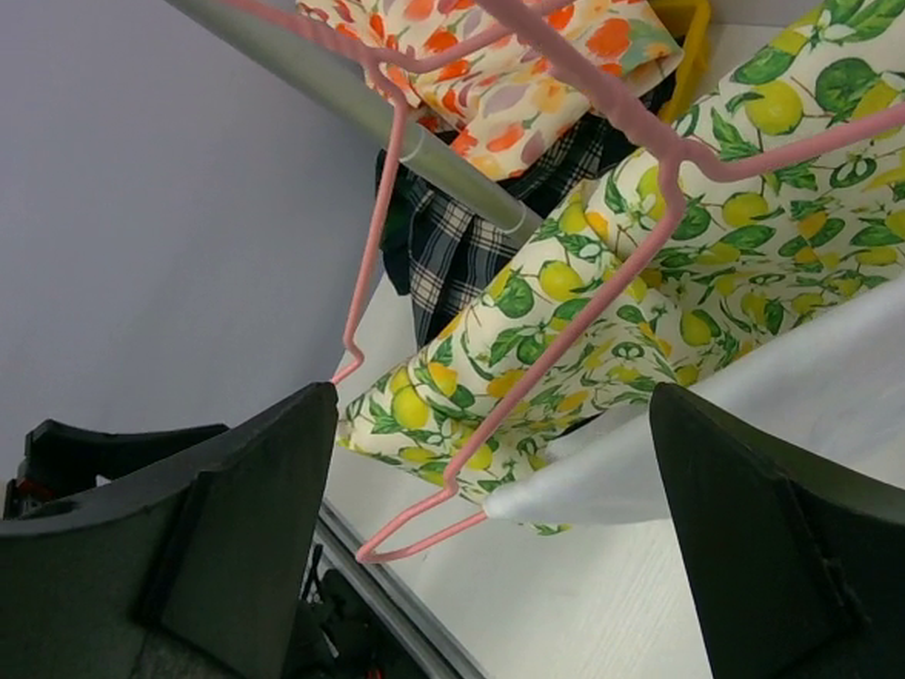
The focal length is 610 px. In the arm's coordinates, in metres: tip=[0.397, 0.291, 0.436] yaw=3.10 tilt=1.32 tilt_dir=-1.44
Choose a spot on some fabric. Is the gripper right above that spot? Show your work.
Fabric: at (497, 96)
Spot straight below the gripper: (632, 448)
Error right in the image ≈ -0.134 m
Error up in the image ≈ 0.319 m
Image right, in the arm's axes = (cos(yaw), sin(yaw)) = (cos(3.10), sin(3.10)) = (-0.999, 0.042)
Image up, in the arm's axes = (-sin(yaw), cos(yaw)) = (-0.042, -0.999)
Move = error right × image right + error up × image up = -0.134 × (-0.999, 0.042) + 0.319 × (-0.042, -0.999) = (0.120, -0.324) m
Target = tip + move = (0.397, 0.291) + (0.120, -0.324) = (0.517, -0.033) m
Distance to move = √(0.120² + (-0.324)²) = 0.346 m
Lined up (within 0.02 m)? 0.346 ≥ 0.02, so no
